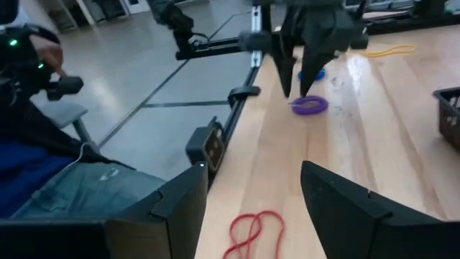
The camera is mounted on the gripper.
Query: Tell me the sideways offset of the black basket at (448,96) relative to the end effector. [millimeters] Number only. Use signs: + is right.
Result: 226
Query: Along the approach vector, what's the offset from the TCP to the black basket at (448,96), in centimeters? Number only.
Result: 15.4
